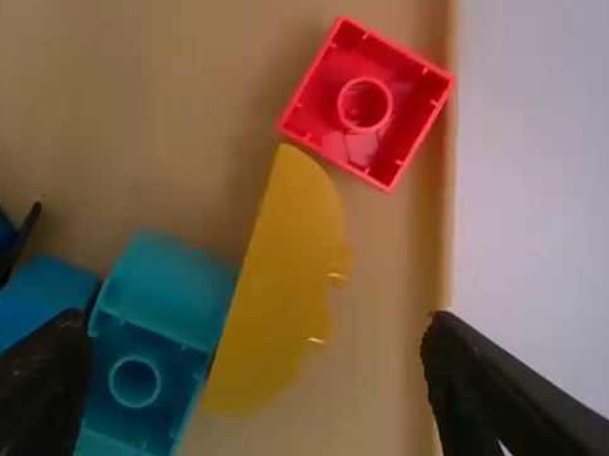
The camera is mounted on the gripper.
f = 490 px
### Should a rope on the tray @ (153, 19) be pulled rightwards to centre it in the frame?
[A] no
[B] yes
[B]

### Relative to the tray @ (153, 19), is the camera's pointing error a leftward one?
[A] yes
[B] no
[B]

